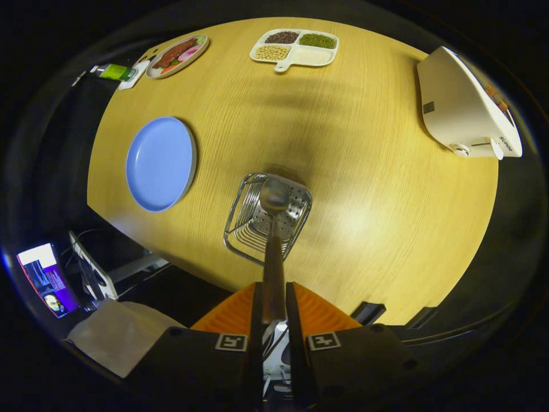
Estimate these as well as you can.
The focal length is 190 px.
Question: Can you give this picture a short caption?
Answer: A gripper holds a slotted utensil above a wooden table set with kitchen items.

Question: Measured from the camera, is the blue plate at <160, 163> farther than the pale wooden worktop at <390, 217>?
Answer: yes

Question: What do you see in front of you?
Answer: I see a light wooden table with a blue plate, a metal rack, a divided white dish of dry foods, a plate of food and a white appliance, while my gripper holds a slotted utensil.

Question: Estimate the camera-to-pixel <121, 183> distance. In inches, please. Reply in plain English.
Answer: That's 14.0 inches.

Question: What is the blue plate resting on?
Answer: The blue plate is resting on the wooden table.

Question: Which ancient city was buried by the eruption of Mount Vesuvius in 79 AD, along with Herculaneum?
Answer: Pompeii

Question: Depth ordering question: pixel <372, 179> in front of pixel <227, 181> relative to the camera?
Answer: yes

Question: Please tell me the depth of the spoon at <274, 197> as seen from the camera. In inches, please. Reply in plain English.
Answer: I'd say 10.2 inches.

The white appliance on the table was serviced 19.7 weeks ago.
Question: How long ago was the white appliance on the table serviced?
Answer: It was serviced 19.7 weeks ago.

